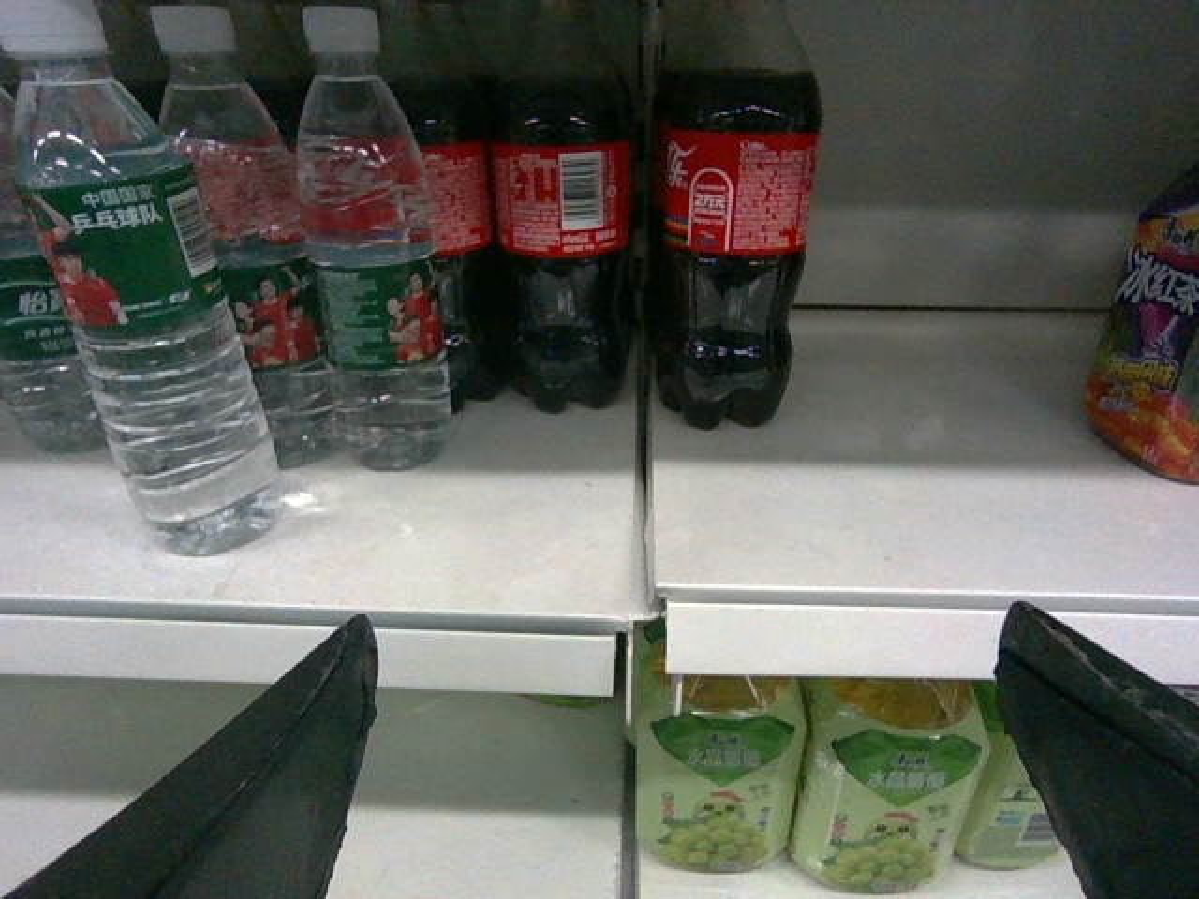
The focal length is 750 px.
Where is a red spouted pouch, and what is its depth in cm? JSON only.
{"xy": [1143, 384], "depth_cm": 39.2}
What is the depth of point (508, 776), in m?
0.542
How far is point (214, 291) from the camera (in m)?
0.305
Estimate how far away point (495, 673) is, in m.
0.325
